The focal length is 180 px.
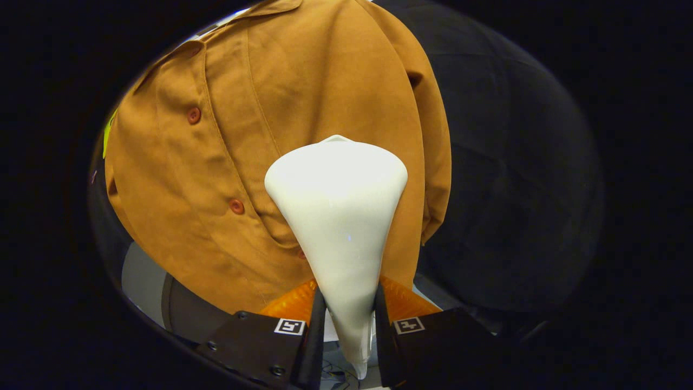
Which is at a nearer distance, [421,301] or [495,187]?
[421,301]

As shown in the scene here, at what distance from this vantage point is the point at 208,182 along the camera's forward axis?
0.420 ft

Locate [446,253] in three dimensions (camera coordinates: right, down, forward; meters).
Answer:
(0.405, 0.246, 0.633)

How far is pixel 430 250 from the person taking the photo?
0.73 metres

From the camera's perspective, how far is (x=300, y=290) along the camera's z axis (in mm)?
115

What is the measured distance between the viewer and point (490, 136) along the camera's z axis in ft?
1.16

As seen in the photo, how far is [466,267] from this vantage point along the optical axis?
1.779 ft

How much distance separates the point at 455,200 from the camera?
0.55m

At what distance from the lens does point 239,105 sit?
103 mm

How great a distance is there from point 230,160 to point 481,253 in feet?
2.35

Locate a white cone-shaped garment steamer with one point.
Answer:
[338,216]

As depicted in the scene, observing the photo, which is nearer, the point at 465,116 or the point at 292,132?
the point at 292,132

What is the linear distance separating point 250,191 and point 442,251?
29.52 inches

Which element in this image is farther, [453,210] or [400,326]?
[453,210]

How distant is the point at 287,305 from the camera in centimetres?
9.1

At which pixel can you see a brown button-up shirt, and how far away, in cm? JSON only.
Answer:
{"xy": [227, 157], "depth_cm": 12.2}

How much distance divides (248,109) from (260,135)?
2.9 cm

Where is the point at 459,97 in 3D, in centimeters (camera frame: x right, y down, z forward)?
(34.6, -37.9, 37.7)

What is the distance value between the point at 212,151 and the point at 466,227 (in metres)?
0.69
